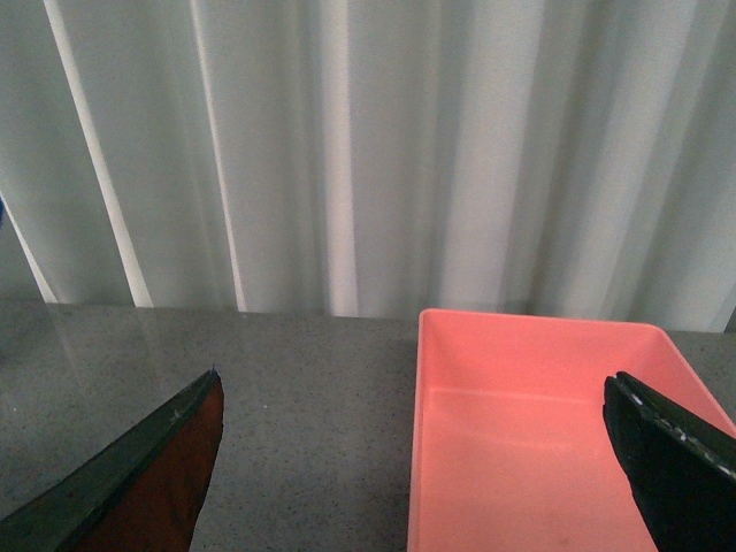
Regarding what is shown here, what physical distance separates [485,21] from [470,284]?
0.32 meters

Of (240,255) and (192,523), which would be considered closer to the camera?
(192,523)

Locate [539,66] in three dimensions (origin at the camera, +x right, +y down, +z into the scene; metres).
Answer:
(0.186, -0.234, 0.492)

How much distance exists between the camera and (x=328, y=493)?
1.341ft

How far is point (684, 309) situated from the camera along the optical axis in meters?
0.62

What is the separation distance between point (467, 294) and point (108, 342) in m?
0.49

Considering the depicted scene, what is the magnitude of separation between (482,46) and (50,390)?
2.035 feet

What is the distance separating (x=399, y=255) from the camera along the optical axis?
0.63 meters

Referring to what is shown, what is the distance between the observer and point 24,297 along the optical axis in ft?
2.31

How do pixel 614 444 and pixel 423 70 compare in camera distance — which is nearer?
pixel 614 444

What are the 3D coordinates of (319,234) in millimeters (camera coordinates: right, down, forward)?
(-67, -65, 628)

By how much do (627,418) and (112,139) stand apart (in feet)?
2.03

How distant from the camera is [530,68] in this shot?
0.49 meters

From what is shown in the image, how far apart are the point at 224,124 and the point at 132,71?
0.12m

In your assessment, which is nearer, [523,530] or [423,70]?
[523,530]

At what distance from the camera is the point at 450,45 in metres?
0.49

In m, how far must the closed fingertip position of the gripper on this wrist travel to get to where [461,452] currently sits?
0.38

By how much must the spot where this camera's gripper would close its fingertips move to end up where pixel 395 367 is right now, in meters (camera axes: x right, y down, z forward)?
(0.024, 0.082, 0.459)

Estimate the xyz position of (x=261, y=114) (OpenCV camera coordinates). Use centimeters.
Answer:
(-12.7, -19.9, 54.3)

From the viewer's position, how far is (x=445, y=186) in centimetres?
57.0

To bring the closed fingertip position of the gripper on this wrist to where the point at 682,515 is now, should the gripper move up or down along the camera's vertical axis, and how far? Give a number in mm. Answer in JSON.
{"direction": "down", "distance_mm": 18}

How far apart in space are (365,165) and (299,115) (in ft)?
0.33

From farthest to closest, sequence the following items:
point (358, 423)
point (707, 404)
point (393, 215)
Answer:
point (393, 215) → point (358, 423) → point (707, 404)

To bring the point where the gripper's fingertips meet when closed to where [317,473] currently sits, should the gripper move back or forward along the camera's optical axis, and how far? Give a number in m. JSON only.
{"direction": "forward", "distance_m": 0.327}

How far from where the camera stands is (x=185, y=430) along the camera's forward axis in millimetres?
83

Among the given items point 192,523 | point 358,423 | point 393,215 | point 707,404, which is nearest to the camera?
point 192,523

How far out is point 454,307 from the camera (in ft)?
2.15
